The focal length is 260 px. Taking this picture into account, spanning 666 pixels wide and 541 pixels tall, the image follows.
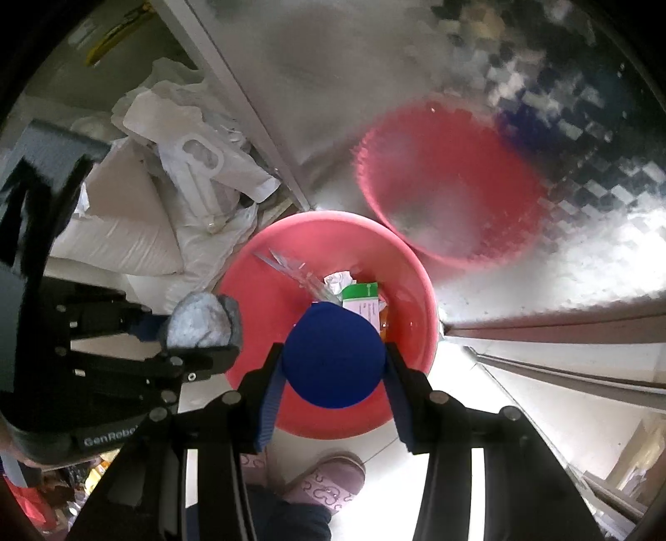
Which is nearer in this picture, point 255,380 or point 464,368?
point 255,380

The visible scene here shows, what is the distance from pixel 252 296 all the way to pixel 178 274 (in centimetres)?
18.1

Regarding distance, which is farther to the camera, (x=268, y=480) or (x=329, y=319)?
(x=268, y=480)

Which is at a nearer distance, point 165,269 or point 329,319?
point 329,319

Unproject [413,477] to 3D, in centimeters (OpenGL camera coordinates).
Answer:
(14.9, -37.4, -36.6)

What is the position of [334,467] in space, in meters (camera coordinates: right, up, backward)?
(-0.004, -0.334, -0.371)

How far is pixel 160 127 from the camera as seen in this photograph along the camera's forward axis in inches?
7.32

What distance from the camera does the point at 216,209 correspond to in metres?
0.310

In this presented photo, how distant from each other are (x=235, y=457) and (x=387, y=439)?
1.398 ft

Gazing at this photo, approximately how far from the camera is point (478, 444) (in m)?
0.060

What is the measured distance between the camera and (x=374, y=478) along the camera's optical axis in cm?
37.7

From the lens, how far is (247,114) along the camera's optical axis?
0.603 feet

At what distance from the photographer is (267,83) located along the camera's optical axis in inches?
4.92

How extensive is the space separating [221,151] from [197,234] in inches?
5.47

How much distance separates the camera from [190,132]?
0.680 ft

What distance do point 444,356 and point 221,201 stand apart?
425mm

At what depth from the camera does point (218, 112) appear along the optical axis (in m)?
0.204
